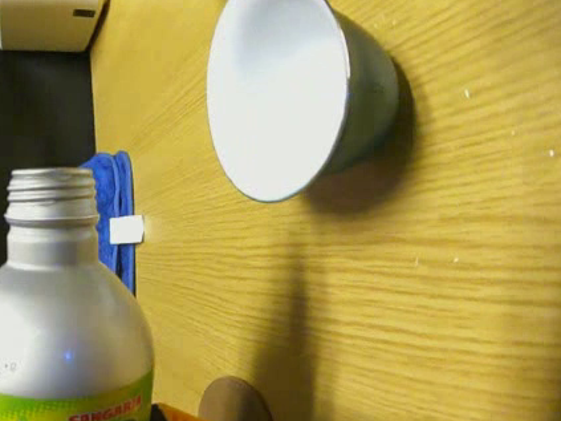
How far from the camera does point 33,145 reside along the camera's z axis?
0.459 m

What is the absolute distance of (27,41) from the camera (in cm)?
46.4

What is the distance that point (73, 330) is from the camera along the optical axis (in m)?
0.086

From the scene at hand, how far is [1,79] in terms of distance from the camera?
1.444 ft

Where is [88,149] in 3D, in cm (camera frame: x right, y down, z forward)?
(-25.0, -9.5, 51.4)

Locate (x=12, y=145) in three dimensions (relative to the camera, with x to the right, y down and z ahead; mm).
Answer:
(-322, -97, 439)

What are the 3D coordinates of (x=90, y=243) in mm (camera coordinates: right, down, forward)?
(-47, 10, 98)

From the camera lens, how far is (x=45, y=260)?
0.292 feet

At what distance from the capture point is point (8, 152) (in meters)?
0.434

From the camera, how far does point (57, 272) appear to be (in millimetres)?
90

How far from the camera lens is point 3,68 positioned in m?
0.443

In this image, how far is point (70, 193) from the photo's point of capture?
0.307 feet

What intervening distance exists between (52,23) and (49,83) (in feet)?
0.318
